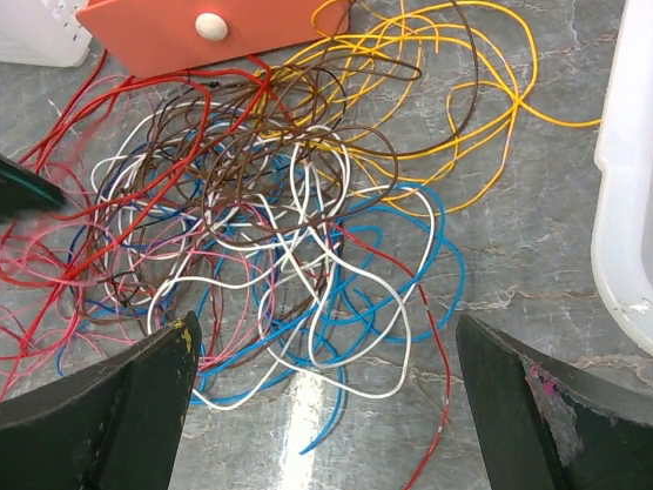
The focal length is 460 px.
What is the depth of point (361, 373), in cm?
25.5
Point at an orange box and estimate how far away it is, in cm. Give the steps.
Pixel: (143, 21)
Edges: (87, 29), (312, 29)
Apparent size = 312 - 87 = 225 px
Real size: about 16.0 cm
Depth = focal length * real size / apparent size = 460 * 16.0 / 225 = 32.7 cm
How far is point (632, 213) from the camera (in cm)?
14.3
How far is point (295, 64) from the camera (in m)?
0.333
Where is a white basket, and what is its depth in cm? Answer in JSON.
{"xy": [13, 21], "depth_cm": 33.5}
